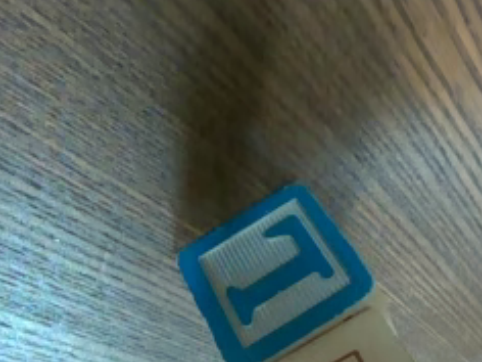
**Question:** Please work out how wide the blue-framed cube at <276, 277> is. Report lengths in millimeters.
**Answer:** about 29 mm

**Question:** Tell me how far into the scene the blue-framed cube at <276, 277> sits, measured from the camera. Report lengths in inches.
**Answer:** about 4.7 in

